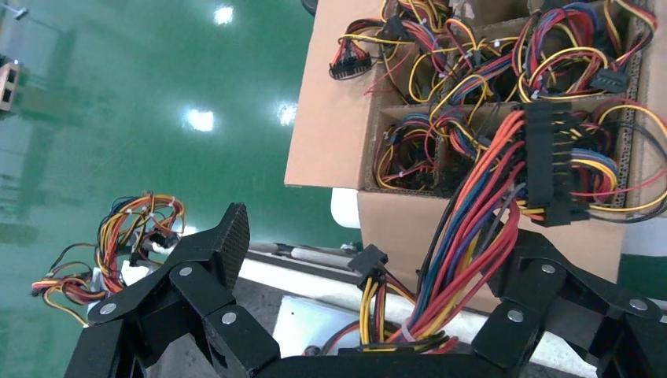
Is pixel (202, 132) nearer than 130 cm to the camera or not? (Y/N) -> N
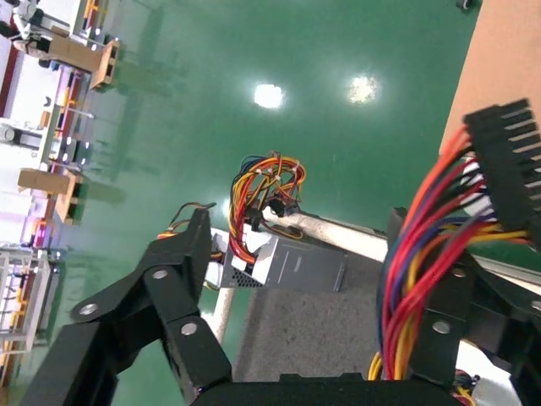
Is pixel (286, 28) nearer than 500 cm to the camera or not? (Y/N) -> Y
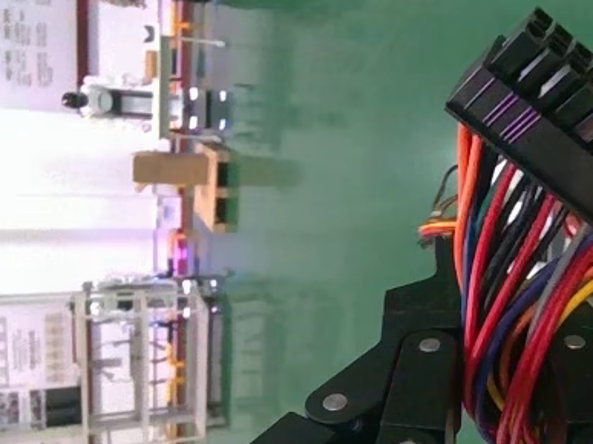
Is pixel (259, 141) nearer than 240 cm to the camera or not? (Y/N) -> N
